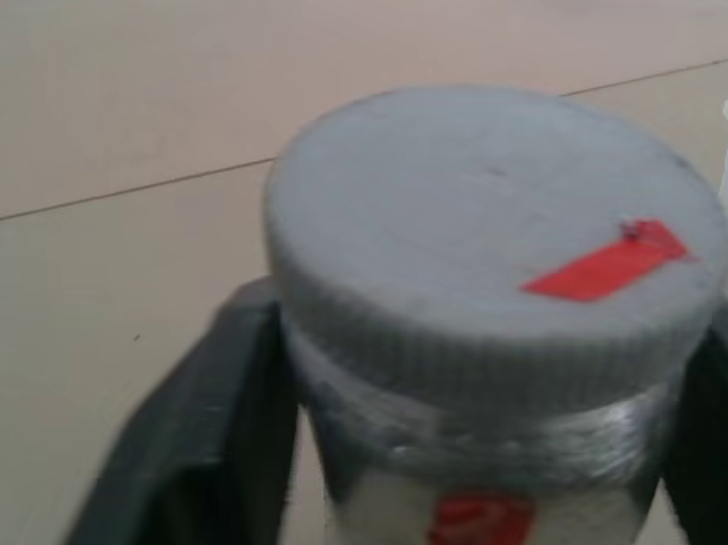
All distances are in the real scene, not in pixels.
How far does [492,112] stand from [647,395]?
0.036 m

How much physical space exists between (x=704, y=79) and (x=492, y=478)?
13.87 inches

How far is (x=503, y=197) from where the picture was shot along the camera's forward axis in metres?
0.063

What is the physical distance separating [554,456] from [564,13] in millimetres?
433

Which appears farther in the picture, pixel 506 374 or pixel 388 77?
pixel 388 77

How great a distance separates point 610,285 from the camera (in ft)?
0.182

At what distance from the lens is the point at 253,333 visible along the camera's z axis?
7.6 centimetres

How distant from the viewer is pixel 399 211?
2.41 inches

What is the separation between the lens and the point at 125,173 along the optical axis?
30.0 centimetres

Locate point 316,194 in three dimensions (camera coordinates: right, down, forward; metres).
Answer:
(-0.005, -0.008, 0.063)

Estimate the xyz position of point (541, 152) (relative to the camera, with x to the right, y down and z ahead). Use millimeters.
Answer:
(20, -13, 68)

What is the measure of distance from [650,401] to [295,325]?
0.037 meters

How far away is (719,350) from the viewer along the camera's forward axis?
0.069 meters

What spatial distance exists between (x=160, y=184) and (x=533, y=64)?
0.725 feet

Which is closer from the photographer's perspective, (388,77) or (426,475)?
(426,475)

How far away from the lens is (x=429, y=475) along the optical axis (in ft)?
0.203

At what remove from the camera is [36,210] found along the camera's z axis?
0.928ft

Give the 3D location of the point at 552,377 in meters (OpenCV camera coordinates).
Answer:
(0.016, 0.009, 0.054)

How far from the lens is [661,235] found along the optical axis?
0.059 metres

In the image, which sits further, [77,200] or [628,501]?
[77,200]

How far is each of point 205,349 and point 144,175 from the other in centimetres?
24.4
